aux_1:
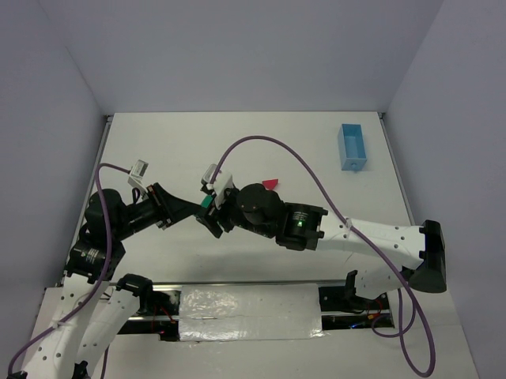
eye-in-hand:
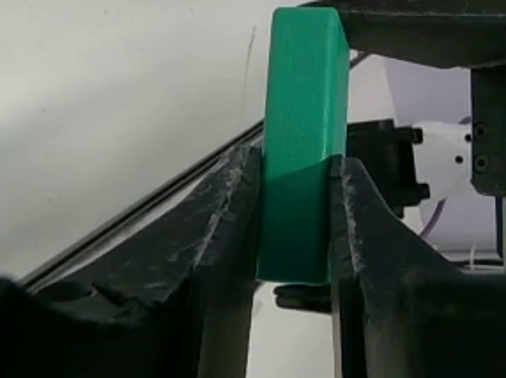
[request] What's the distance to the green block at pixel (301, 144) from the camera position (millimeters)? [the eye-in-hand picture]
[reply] 148
